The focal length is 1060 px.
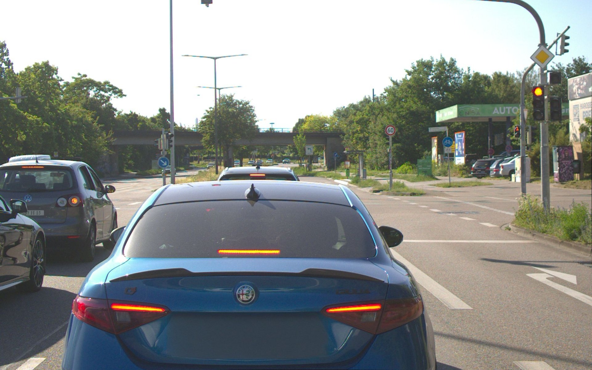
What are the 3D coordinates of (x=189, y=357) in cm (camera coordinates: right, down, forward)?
(-44, 73, 443)

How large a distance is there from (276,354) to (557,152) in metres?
59.9

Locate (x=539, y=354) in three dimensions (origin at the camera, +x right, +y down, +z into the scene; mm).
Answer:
(2026, 1418, 8721)

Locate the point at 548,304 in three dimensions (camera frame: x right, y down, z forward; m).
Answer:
(2.84, 1.36, 11.78)

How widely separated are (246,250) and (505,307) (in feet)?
24.2

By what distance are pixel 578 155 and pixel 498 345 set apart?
48296mm

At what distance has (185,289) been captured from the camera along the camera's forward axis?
4.59m

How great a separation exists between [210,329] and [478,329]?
18.7ft

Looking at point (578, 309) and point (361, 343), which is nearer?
point (361, 343)

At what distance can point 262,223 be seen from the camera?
16.7 ft

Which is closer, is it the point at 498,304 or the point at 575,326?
the point at 575,326

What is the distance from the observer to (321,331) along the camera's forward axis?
466 centimetres

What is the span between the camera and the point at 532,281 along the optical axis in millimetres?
14176

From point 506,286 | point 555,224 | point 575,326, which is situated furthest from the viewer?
point 555,224

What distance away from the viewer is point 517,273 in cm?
1530

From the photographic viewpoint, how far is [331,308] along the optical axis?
15.0 ft

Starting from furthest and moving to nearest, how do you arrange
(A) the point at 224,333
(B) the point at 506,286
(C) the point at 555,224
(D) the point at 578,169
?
(D) the point at 578,169, (C) the point at 555,224, (B) the point at 506,286, (A) the point at 224,333

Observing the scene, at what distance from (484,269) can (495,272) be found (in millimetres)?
340

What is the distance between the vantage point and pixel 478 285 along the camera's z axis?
1361 centimetres

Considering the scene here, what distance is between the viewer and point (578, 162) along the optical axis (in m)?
55.6

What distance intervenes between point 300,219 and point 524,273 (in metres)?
10.7

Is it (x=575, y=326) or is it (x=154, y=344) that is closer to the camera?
(x=154, y=344)

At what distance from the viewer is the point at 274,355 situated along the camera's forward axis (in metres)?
4.57
